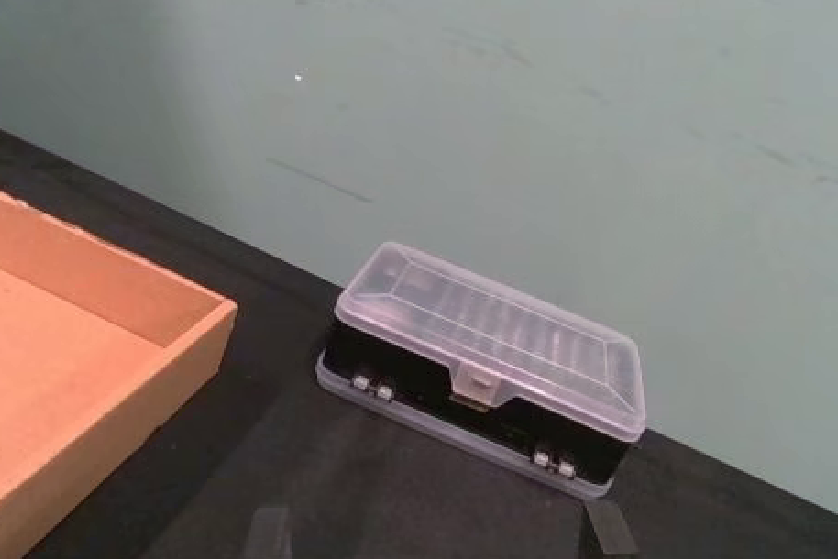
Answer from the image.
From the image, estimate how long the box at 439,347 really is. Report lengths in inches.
5.9 inches
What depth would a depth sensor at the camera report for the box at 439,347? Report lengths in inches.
13.3 inches
